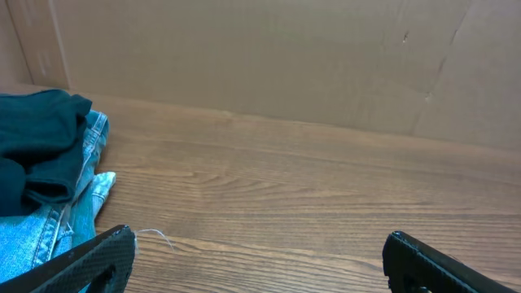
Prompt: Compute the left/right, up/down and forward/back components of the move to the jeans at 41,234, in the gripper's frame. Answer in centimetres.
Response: 16.7 centimetres left; 7.5 centimetres down; 7.8 centimetres forward

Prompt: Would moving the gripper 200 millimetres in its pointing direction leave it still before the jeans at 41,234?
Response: no

